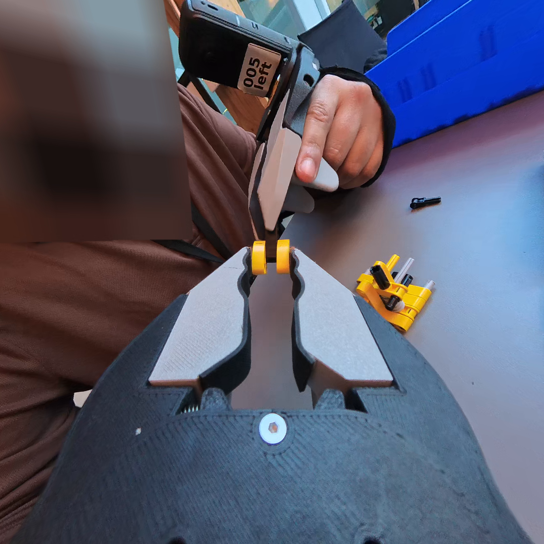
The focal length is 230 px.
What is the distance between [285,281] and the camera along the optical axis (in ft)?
0.885

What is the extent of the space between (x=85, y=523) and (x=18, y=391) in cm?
25.9

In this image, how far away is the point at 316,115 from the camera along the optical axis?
16.3 cm

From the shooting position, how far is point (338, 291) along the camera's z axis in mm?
98

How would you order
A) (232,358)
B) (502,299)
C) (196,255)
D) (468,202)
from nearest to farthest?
(232,358) < (502,299) < (468,202) < (196,255)

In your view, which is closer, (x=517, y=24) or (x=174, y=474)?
(x=174, y=474)

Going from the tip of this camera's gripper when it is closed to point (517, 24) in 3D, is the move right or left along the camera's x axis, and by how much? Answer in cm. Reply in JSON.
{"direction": "right", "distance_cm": 20.7}

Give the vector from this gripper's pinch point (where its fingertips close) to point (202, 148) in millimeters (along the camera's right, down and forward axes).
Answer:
(-93, -153, 156)

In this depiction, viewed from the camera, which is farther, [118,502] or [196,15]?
[196,15]

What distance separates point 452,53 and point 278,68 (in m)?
0.170

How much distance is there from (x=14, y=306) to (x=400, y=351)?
29.4 cm

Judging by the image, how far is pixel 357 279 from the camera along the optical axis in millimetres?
195

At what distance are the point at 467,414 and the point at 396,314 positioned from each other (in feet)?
0.197

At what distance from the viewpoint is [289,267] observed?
0.442 ft

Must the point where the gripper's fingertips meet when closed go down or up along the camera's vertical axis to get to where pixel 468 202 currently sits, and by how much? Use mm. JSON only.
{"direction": "up", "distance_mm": 43}

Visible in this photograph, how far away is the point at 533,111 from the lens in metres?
0.210

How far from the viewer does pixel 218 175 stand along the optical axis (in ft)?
1.061

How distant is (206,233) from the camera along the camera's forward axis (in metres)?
0.304

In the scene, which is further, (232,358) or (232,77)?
(232,77)

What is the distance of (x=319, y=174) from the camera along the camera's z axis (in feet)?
0.540

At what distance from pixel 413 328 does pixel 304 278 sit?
3.70 inches

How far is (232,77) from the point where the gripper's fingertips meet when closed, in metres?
0.169

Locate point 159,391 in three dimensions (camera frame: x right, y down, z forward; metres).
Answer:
(-0.030, 0.032, 0.060)

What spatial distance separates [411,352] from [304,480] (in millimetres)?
50

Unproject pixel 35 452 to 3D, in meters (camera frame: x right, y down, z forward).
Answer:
(-0.204, 0.156, 0.197)

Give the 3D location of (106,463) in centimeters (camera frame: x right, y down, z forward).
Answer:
(-3.4, 4.0, 4.7)

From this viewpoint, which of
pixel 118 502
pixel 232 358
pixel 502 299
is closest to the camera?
pixel 118 502
